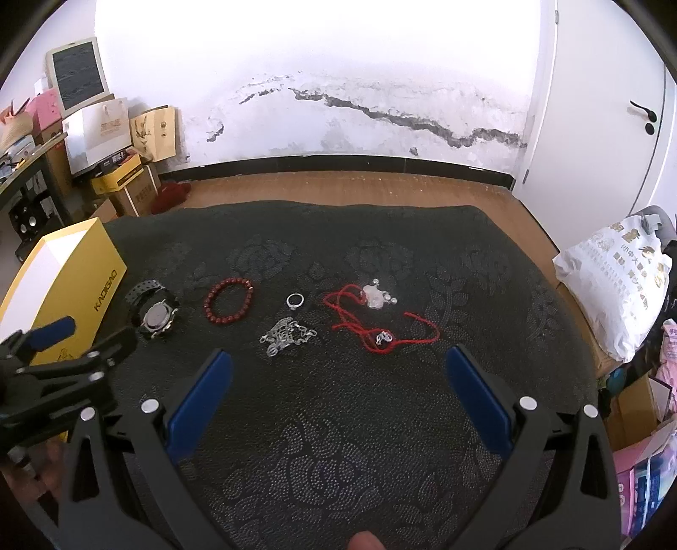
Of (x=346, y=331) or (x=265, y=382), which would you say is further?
(x=346, y=331)

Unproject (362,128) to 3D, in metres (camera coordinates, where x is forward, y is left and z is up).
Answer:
(1.327, -0.133, 0.861)

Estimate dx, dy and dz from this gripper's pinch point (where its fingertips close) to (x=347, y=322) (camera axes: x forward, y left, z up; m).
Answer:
(0.145, -0.007, -0.011)

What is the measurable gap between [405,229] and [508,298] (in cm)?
18.6

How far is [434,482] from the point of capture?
159mm

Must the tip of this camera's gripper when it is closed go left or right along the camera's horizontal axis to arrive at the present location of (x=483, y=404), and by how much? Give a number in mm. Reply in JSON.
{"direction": "right", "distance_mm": 49}

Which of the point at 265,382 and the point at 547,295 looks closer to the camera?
the point at 265,382

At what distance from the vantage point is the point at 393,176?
1.49 meters

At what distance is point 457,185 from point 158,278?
163.6 cm

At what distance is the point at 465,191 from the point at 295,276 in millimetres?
1491

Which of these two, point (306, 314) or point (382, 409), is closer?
point (382, 409)

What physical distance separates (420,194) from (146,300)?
140.0 centimetres

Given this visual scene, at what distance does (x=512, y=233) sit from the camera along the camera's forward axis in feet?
3.78

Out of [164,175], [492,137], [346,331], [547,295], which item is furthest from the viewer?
[164,175]

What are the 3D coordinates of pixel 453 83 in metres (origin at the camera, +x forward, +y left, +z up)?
(1.069, -0.648, 1.105)

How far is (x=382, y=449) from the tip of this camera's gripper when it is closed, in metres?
0.13

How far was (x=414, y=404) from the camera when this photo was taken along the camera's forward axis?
21.2 centimetres

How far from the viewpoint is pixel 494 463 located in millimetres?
161

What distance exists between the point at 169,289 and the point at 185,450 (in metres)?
0.31

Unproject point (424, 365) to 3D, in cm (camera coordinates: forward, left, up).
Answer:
(23.9, -8.4, -8.8)

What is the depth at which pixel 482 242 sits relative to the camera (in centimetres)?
37.3

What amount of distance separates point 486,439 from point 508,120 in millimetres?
1835

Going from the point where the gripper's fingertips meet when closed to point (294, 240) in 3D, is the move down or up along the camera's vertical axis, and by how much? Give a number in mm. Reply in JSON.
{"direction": "up", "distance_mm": 90}

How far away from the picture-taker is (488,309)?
0.28 m

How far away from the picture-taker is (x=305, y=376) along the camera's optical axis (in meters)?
0.23

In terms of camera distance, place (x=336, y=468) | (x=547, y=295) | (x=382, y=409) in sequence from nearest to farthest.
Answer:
1. (x=336, y=468)
2. (x=382, y=409)
3. (x=547, y=295)

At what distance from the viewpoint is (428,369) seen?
23.5 centimetres
